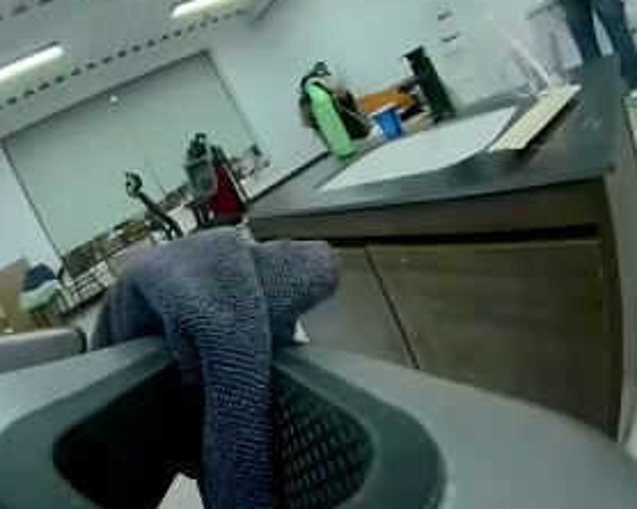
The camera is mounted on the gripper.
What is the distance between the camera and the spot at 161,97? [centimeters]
About 404.5 cm.
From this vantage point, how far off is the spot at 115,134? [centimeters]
It's roughly 381.7 cm from the lens.
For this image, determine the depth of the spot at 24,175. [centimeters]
Maybe 324.2 cm.
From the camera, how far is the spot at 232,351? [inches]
Its depth is about 3.6 in.
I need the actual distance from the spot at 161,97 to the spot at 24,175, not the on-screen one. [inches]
Roughly 85.2 in.
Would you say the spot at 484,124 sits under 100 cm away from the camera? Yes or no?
Yes
